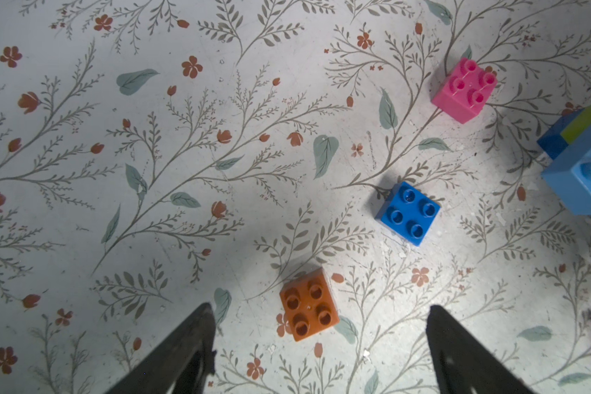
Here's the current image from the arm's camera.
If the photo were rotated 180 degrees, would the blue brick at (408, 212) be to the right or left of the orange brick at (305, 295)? Left
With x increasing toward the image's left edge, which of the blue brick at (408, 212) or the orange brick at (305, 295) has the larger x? The orange brick
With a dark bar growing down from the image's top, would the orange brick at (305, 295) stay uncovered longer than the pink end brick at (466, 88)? Yes
